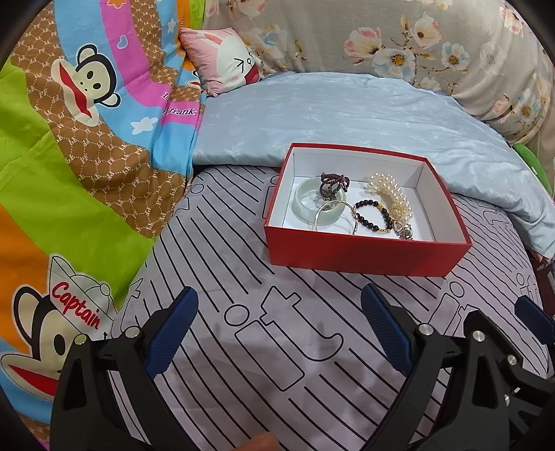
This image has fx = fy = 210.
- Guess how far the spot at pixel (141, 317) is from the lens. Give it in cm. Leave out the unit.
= 19.8
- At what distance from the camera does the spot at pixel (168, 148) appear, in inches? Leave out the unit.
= 14.8
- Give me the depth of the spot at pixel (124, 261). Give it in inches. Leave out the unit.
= 10.5
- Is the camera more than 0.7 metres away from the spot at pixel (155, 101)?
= nope
